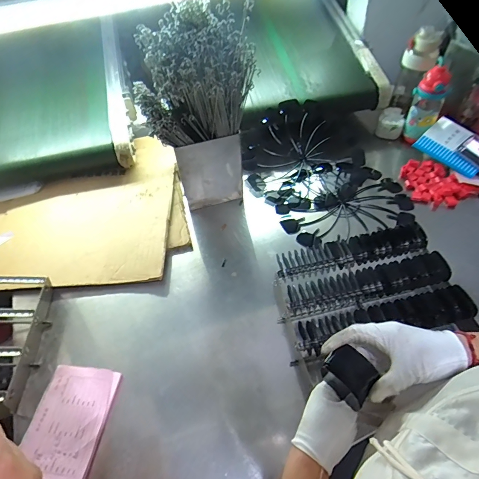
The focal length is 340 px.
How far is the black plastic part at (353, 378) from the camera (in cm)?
41.3
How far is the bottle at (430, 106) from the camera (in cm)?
94.1
